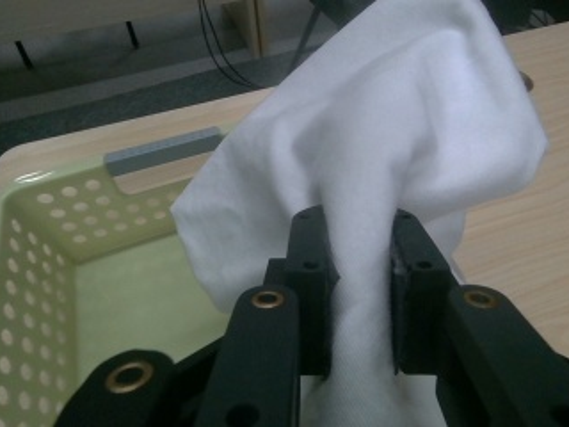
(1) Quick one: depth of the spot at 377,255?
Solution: The depth is 8.8 centimeters.
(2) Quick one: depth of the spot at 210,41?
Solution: The depth is 166.7 centimeters.
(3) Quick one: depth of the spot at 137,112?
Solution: The depth is 141.4 centimeters.
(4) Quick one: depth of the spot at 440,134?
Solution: The depth is 12.0 centimeters.
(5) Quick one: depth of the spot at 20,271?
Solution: The depth is 24.3 centimeters.
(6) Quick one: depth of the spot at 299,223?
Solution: The depth is 9.7 centimeters.
